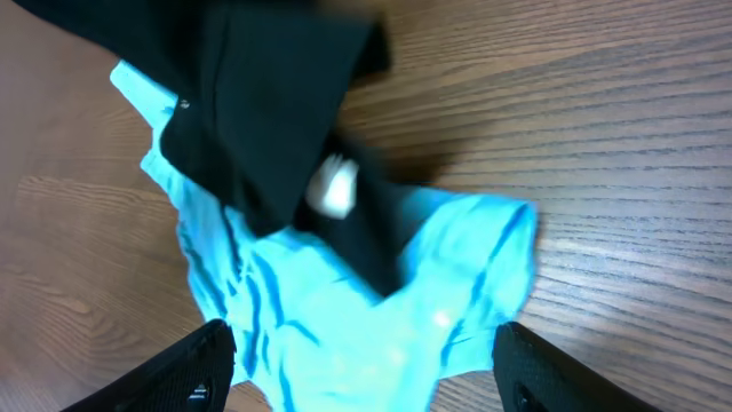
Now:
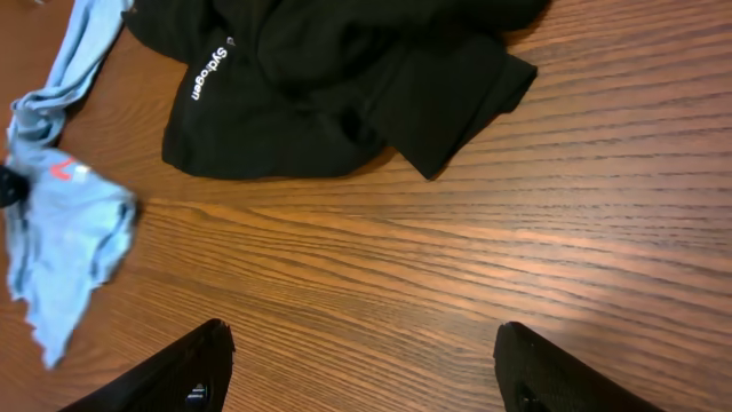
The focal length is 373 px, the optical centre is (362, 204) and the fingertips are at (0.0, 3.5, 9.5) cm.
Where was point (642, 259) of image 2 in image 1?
[694, 276]
